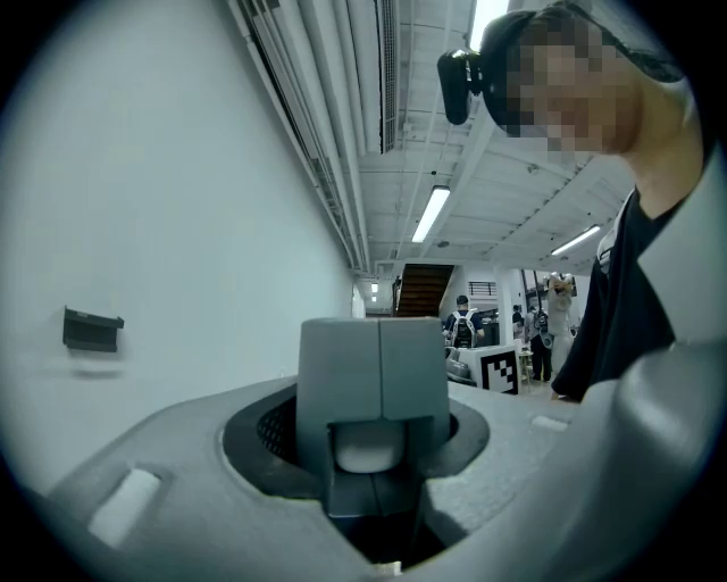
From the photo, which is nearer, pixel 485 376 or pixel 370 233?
pixel 485 376

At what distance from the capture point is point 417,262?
3.75 metres

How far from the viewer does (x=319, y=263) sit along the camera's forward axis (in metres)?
2.09

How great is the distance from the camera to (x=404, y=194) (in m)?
2.11

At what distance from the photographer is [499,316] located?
128.49 inches

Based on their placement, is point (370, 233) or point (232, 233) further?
point (370, 233)

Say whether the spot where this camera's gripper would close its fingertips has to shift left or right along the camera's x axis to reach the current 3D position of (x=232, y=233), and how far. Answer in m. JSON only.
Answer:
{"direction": "left", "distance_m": 0.655}

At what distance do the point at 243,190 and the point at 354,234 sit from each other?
1889 millimetres

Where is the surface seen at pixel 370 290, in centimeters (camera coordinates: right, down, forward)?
(32.4, 7.4, 444.9)

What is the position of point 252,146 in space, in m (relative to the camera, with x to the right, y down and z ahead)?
(-0.637, -0.856, 0.758)

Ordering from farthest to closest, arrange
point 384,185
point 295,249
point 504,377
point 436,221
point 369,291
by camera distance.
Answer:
point 369,291, point 436,221, point 384,185, point 295,249, point 504,377

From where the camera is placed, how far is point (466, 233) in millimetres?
2821

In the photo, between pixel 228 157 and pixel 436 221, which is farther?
pixel 436 221

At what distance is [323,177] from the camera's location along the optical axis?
1754 mm

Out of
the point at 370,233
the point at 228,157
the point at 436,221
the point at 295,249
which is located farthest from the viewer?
the point at 370,233

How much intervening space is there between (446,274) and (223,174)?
4253 millimetres

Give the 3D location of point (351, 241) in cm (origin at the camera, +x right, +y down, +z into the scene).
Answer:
(-12.2, -81.9, 297.9)

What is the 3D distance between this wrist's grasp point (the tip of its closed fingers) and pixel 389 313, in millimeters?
4656

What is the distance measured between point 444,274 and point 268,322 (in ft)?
12.71

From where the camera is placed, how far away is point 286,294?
4.357 feet

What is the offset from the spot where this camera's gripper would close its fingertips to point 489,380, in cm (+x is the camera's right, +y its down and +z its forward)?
(12.7, 4.2, 2.9)

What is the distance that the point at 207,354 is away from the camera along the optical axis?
0.58m

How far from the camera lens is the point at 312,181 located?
1.49 metres

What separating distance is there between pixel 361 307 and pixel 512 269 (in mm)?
4222

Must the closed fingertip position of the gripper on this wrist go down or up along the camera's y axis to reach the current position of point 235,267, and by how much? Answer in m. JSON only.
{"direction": "up", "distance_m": 0.158}

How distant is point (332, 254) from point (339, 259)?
1.489ft

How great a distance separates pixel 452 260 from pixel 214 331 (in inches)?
164.41
